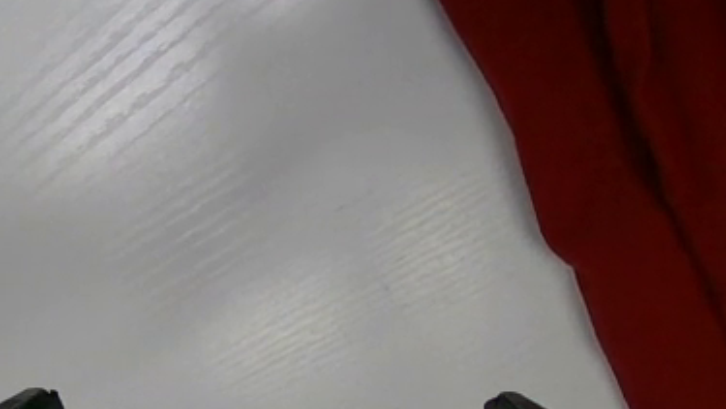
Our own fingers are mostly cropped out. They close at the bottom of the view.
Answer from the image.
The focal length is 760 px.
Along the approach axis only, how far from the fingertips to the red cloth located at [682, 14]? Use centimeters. Roughly 10.0 cm ahead of the tips.
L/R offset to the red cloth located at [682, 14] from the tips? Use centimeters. I'd say 10.4 cm to the right.
